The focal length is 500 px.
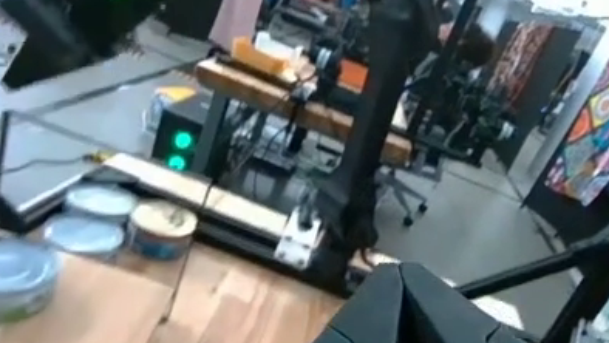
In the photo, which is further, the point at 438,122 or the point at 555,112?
the point at 555,112

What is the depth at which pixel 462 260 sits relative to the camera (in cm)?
306.8

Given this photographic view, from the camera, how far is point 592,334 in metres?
0.667

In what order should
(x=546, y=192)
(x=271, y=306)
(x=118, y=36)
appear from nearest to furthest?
1. (x=118, y=36)
2. (x=271, y=306)
3. (x=546, y=192)

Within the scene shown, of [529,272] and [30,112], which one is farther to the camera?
[30,112]

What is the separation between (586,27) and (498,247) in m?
2.425

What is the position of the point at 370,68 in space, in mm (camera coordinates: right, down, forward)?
(82, -126, 622)

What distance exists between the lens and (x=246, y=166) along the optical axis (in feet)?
9.505

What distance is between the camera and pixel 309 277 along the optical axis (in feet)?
2.421

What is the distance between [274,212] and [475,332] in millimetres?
817

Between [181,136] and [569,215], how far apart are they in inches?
122.36

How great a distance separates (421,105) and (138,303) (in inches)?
70.21

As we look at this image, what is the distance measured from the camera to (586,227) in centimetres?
354.7

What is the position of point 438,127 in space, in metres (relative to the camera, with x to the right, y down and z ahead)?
(0.587, -0.193, 2.160)

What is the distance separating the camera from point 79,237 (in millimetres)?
610

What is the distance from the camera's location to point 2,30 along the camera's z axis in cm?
401.8

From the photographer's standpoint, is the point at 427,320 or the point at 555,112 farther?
the point at 555,112

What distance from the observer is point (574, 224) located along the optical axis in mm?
3711

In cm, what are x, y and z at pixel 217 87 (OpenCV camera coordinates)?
(-29.6, -28.9, 179.1)

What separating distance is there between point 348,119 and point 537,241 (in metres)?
2.824

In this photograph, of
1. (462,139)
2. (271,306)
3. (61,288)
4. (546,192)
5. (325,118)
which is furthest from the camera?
(546,192)

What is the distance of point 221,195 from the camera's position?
873mm

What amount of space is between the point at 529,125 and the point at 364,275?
4.663 meters
